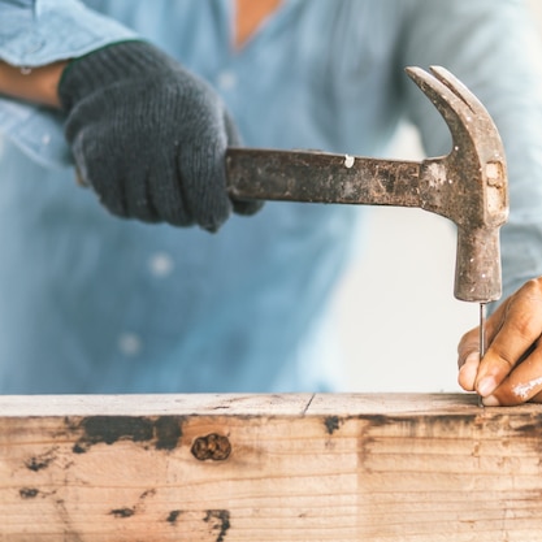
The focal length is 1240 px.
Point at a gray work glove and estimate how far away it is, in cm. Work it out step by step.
Location: (150, 135)
Opposite edges: (82, 57), (222, 221)
Apparent size = √((222 - 82)² + (221 - 57)²) = 216 px
Actual size ≈ 13.4 cm
Depth = focal length × actual size / apparent size = 1240 × 13.4 / 216 = 76.9 cm
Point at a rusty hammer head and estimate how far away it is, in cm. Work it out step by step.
Location: (467, 183)
Opposite edges: (449, 72), (485, 300)
Apparent size = √((485 - 449)² + (300 - 72)²) = 231 px
Actual size ≈ 12.2 cm
Depth = focal length × actual size / apparent size = 1240 × 12.2 / 231 = 65.5 cm
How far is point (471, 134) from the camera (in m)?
0.638
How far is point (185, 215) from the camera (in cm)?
77.0
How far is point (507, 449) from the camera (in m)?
0.642
